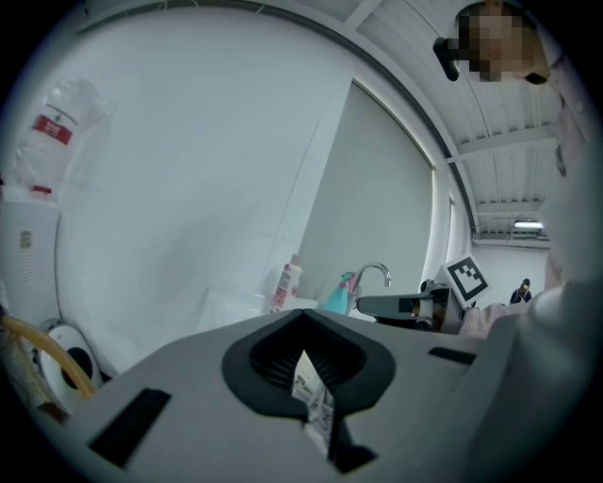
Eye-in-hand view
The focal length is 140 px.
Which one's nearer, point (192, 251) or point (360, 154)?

point (192, 251)

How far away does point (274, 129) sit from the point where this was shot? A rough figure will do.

about 45cm

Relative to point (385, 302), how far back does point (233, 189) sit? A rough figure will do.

about 25cm

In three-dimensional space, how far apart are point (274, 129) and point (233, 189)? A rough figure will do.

about 28cm

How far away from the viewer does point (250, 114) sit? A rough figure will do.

about 41cm

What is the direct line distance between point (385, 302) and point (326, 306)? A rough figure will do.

about 37cm

